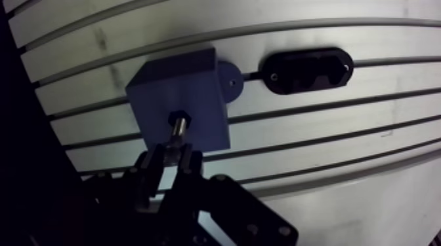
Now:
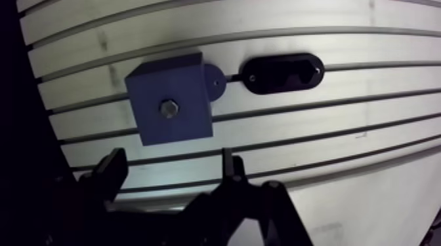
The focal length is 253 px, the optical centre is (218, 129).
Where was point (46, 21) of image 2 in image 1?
[37, 21]
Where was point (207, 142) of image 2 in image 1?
hidden
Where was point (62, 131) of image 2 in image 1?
[66, 137]
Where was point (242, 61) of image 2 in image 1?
[262, 57]
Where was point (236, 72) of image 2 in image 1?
[255, 69]
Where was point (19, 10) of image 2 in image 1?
[7, 11]
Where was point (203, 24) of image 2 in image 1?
[215, 15]
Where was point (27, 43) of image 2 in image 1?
[18, 46]
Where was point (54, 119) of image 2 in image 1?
[56, 124]
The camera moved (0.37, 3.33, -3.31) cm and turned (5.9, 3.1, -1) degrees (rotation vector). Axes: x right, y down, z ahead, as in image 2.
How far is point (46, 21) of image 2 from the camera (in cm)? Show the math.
In image 1: (37, 21)
Lens distortion: too large to triangulate
Depth by eye: about 24.8 cm
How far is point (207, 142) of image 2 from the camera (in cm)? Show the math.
In image 1: hidden, so can't triangulate
Depth by eye: about 33.9 cm
